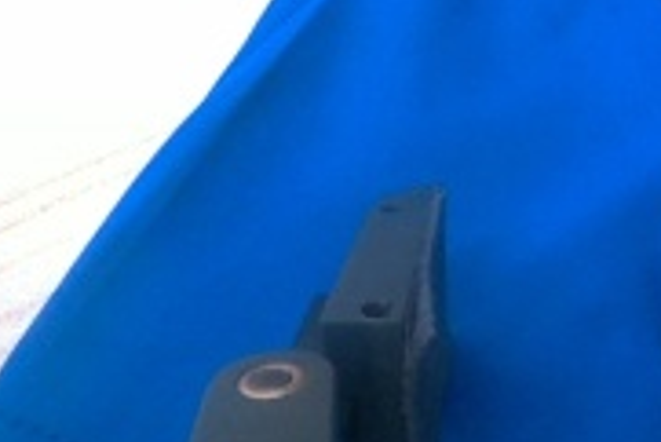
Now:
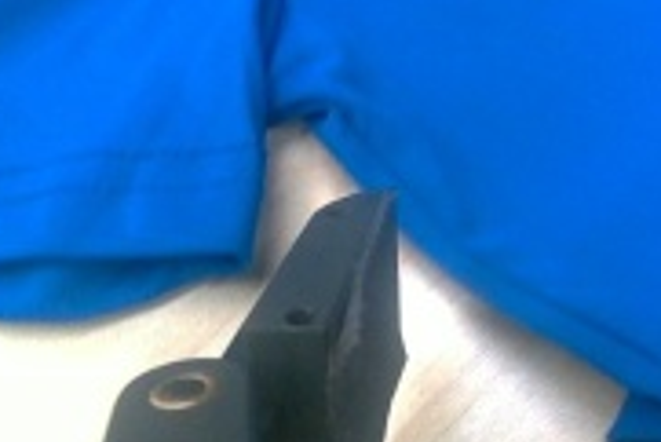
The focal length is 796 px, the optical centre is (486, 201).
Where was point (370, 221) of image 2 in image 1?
on the gripper
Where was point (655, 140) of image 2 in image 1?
out of view
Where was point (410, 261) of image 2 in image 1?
out of view
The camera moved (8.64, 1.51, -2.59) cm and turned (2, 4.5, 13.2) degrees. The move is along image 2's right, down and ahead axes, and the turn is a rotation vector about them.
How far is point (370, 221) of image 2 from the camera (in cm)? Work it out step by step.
Same point in image 1: it moves with the camera, so can't triangulate
Depth: about 8.9 cm
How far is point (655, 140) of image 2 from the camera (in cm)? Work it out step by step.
Same point in image 1: out of view, so can't triangulate
Depth: about 12.1 cm
